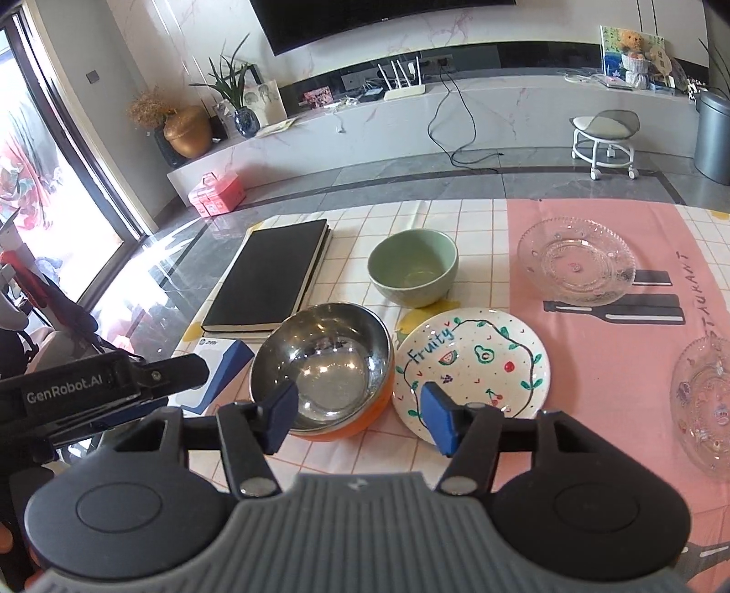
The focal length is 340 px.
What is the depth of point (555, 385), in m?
0.256
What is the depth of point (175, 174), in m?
1.873
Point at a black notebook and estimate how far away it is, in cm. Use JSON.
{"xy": [262, 291], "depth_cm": 42.8}
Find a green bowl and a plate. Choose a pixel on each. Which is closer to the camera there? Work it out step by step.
Green bowl: at (414, 266), depth: about 38.1 cm
Plate: at (579, 262), depth: about 33.0 cm
Depths: 33.0 < 38.1
Answer: plate
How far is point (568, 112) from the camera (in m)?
1.075
